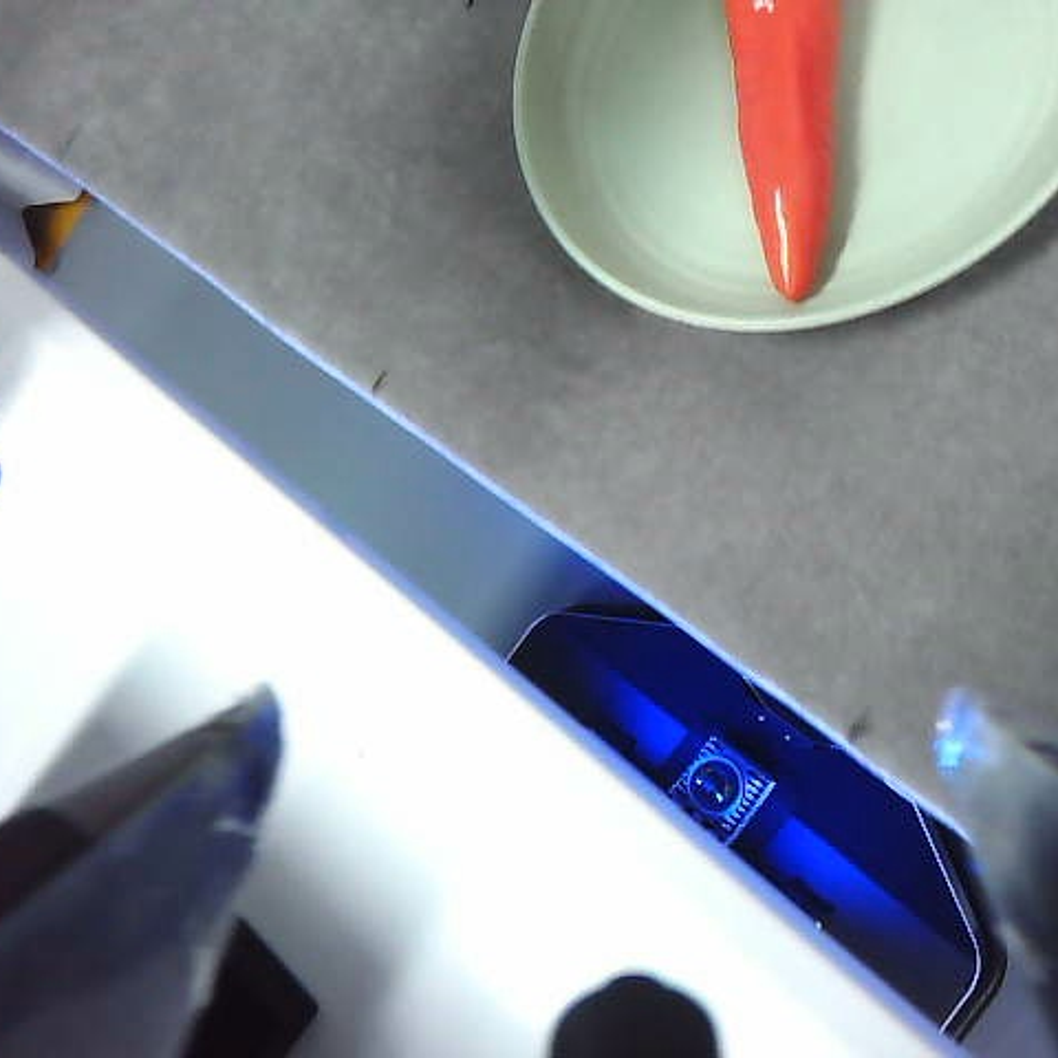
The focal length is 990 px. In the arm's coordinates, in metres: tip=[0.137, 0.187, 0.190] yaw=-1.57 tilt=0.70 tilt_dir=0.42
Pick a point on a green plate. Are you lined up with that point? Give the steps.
Green plate: at (627, 153)
Spot straight below the gripper: (809, 757)
Offset right in the picture ≈ -0.055 m
Offset up in the picture ≈ 0.211 m
Picture right, in the arm's axes = (cos(yaw), sin(yaw)) = (cos(-1.57), sin(-1.57)) = (0.001, -1.000)
Picture up, in the arm's axes = (-sin(yaw), cos(yaw)) = (1.000, 0.001)
Move = offset right × picture right + offset up × picture up = -0.055 × (0.001, -1.000) + 0.211 × (1.000, 0.001) = (0.211, 0.055) m
New position = tip + move = (0.137, 0.187) + (0.211, 0.055) = (0.348, 0.242) m
Length of the move = √(0.211² + 0.055²) = 0.218 m
Lined up (within 0.02 m)? 0.218 ≥ 0.02, so no
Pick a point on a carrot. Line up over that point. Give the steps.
Carrot: at (787, 131)
Spot straight below the gripper: (809, 757)
Offset right in the picture ≈ 0.006 m (as if seen from straight overhead; perspective puts the point's pixel left of the landing spot)
Offset up in the picture ≈ 0.187 m
Picture right, in the arm's axes = (cos(yaw), sin(yaw)) = (cos(-1.57), sin(-1.57)) = (0.001, -1.000)
Picture up, in the arm's axes = (-sin(yaw), cos(yaw)) = (1.000, 0.001)
Move = offset right × picture right + offset up × picture up = 0.006 × (0.001, -1.000) + 0.187 × (1.000, 0.001) = (0.187, -0.006) m
New position = tip + move = (0.137, 0.187) + (0.187, -0.006) = (0.324, 0.181) m
Length of the move = √(0.187² + (-0.006)²) = 0.187 m
Lined up already (within 0.02 m)? 0.187 ≥ 0.02, so no
